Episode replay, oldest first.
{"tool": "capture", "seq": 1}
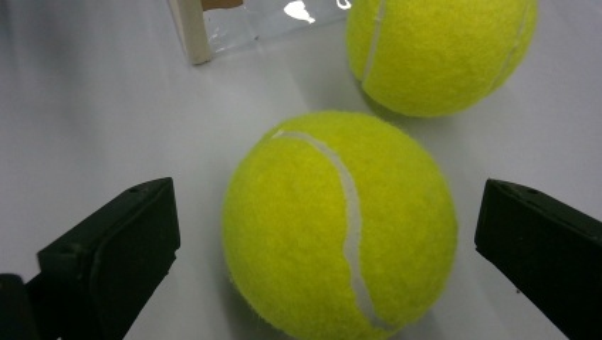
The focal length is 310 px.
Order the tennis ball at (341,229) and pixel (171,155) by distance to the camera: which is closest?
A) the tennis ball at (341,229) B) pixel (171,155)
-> A
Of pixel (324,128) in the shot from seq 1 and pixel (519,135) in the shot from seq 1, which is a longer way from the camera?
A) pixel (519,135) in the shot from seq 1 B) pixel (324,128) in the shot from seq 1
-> A
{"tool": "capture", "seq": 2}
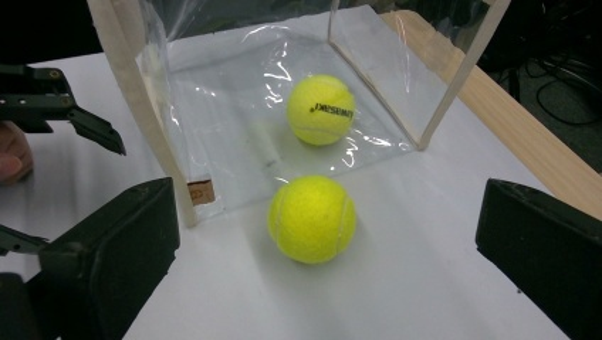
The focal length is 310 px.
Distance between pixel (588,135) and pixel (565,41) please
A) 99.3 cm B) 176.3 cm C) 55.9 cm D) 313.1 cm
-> C
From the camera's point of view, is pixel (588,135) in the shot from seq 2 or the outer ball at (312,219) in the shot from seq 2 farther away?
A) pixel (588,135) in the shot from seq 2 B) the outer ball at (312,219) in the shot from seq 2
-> A
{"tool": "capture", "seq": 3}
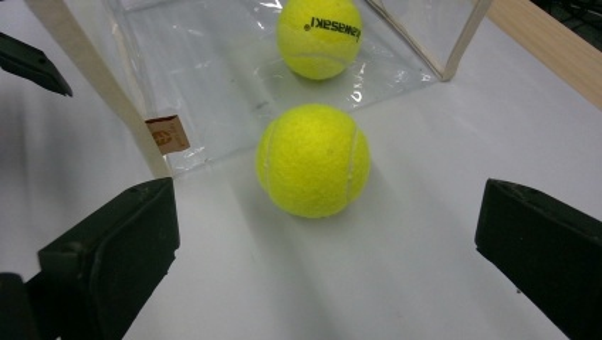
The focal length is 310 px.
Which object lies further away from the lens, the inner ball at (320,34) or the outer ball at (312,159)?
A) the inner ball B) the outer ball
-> A
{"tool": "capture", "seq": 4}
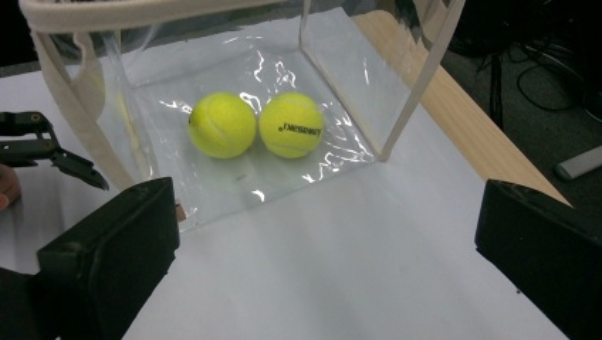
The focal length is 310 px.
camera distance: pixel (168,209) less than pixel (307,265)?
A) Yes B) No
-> A
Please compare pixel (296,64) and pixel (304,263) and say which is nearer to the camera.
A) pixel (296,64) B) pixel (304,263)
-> B
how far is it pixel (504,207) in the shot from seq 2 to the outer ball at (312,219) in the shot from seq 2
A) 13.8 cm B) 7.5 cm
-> A
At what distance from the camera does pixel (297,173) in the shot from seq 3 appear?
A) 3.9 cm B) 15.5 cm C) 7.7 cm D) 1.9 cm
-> B
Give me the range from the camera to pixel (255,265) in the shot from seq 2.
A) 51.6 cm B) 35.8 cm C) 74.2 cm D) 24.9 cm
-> D
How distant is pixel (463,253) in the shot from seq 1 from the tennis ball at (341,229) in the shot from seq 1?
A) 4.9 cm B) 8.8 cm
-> B
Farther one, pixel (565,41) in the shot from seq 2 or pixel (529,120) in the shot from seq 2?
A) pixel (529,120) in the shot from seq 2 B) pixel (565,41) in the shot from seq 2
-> B
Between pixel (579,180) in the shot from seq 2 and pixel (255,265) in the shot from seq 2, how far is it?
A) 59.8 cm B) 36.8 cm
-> B
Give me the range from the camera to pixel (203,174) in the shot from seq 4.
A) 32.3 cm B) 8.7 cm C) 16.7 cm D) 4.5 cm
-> A
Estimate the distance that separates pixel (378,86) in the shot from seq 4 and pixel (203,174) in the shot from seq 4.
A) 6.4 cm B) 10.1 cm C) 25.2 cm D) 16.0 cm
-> C
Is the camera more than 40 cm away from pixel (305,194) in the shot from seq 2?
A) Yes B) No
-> B
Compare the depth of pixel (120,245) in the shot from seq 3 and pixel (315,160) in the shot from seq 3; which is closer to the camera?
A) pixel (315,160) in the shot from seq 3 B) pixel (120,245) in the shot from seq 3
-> B
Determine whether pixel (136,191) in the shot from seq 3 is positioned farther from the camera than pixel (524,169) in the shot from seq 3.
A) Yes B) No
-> B
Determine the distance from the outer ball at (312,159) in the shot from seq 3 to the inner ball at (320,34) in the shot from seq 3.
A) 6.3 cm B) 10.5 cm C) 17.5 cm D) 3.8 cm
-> B
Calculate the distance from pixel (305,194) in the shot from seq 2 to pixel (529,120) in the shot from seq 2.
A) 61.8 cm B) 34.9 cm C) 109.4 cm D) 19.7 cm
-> B
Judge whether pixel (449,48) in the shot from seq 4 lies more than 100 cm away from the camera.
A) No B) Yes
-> B
